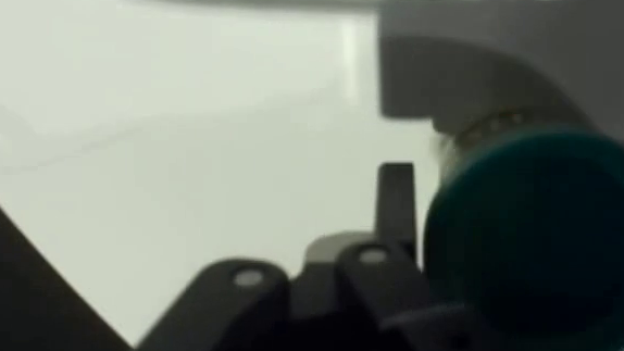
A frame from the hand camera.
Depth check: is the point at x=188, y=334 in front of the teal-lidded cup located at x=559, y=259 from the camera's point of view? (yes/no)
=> yes
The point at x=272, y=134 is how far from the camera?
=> 22.8 cm
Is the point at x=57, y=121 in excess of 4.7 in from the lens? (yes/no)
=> yes
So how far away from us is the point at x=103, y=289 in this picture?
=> 27.3 cm
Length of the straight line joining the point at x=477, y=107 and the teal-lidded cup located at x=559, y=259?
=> 6.0 cm
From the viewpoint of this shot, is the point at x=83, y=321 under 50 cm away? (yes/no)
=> yes
